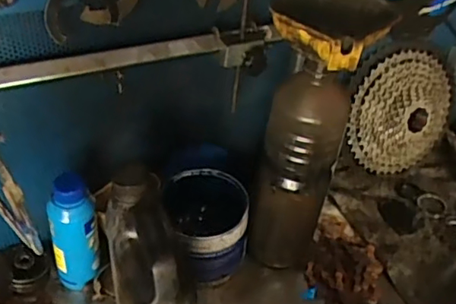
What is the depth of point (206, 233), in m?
0.596
